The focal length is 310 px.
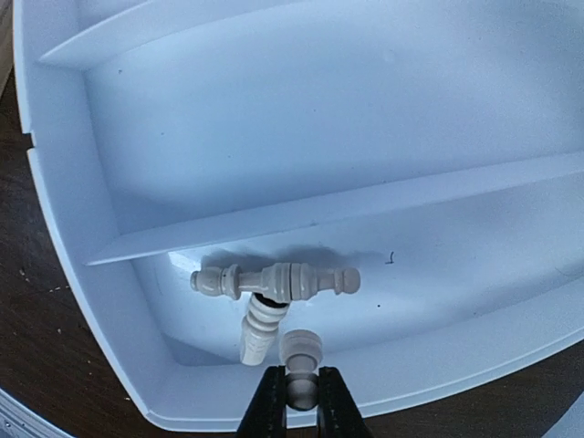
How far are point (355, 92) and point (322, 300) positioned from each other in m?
0.09

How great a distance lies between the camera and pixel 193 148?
0.381ft

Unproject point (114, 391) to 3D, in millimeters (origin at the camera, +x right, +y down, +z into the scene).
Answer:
(-125, 121, 164)

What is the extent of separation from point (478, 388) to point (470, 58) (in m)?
0.20

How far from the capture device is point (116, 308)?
0.363 feet

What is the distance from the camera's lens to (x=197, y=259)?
0.423 ft

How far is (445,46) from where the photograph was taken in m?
0.10

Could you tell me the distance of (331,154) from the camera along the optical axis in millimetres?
117

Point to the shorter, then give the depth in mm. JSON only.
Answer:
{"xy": [258, 334], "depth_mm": 124}

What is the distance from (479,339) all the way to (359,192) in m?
0.09

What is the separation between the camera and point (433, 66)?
0.11 meters

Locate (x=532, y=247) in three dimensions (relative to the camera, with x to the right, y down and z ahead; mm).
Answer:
(122, 16, 127)

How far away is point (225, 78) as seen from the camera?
0.11 metres

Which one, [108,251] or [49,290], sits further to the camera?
[49,290]

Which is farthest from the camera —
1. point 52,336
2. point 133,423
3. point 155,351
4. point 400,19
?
point 133,423

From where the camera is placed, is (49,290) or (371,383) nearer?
(371,383)

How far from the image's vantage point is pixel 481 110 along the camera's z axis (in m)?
0.11

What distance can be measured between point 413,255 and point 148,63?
139 millimetres

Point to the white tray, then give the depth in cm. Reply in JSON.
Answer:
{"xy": [274, 137], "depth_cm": 11.5}
